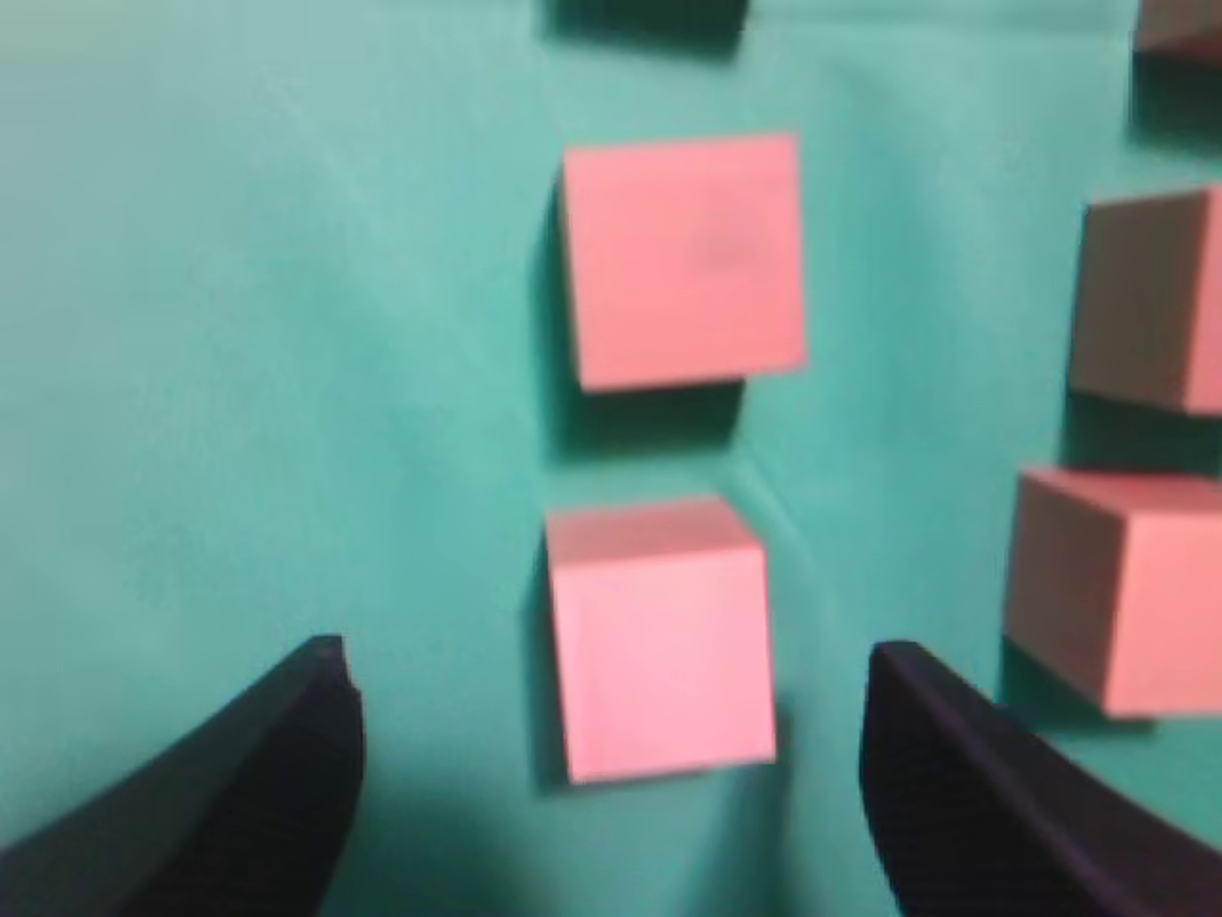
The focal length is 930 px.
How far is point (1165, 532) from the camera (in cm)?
13.4
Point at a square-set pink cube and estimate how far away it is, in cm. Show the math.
Pixel: (659, 587)
Edge pixels: (651, 506), (675, 770)
Span in the image = √((675 - 651)² + (770 - 506)²) = 265 px
Actual span ≈ 4.0 cm
Depth = focal length · actual span / span in the image = 930 · 4.0 / 265 = 14.0 cm
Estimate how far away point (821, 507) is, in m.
0.16
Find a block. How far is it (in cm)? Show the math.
Pixel: (1148, 335)
Edge pixels: (1145, 199), (1145, 402)
Span in the image = 402 - 199 = 203 px
Actual span ≈ 3.0 cm
Depth = focal length · actual span / span in the image = 930 · 3.0 / 203 = 13.7 cm
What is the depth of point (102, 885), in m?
0.07
